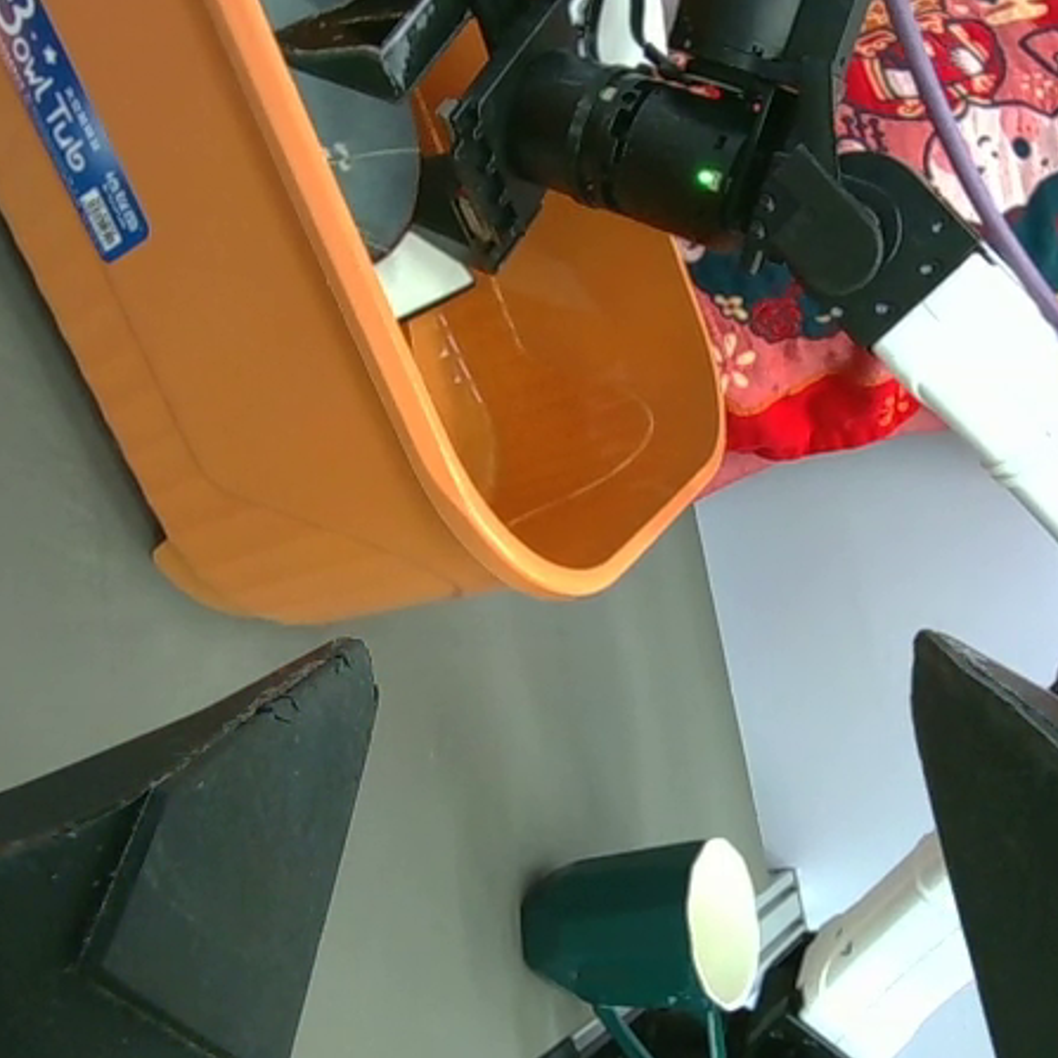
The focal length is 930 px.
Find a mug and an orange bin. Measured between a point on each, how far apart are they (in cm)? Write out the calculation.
Mug: pixel (654, 926), depth ≈ 46.0 cm
Orange bin: pixel (339, 462), depth ≈ 28.8 cm
Difference across the image ≈ 24.0 cm
Depth difference = 46.0 − 28.8 = 17.2 cm
Distance = √(difference across the image² + depth difference²) = √(24.0² + 17.2²) = 29.5 cm
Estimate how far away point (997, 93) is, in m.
0.637
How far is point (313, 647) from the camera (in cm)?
43.0
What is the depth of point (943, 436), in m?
0.805
